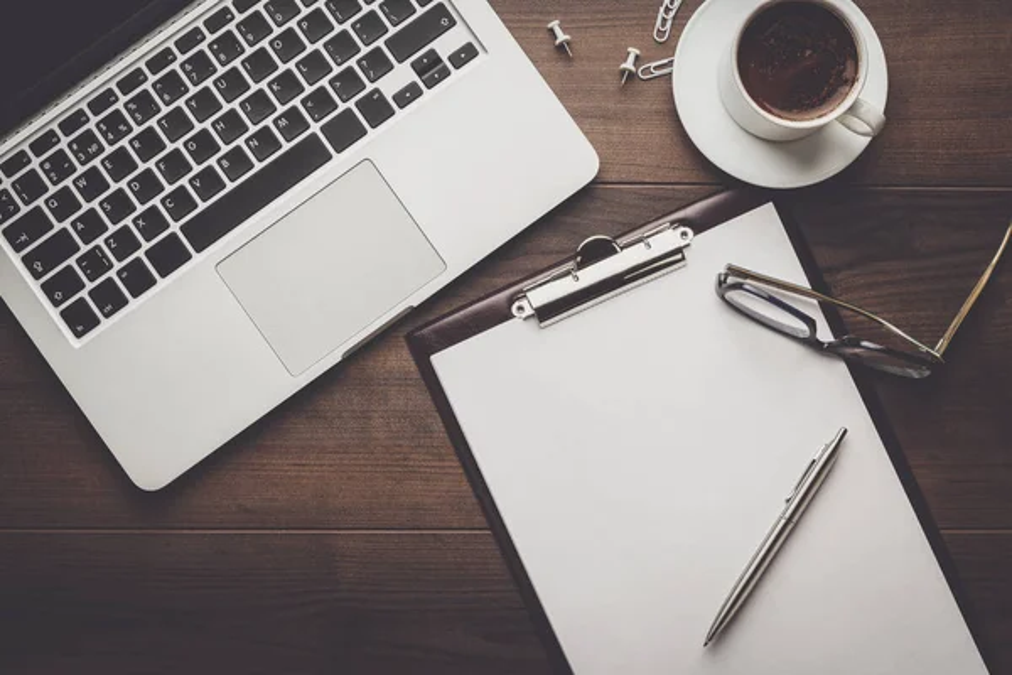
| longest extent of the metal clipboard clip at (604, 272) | 4.3 inches |
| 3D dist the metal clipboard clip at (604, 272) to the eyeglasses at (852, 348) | 5.6 inches |
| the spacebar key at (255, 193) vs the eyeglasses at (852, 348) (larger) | the eyeglasses |
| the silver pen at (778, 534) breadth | 0.4 inches |
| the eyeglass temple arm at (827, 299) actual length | 5.0 inches |
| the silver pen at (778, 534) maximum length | 5.6 inches |
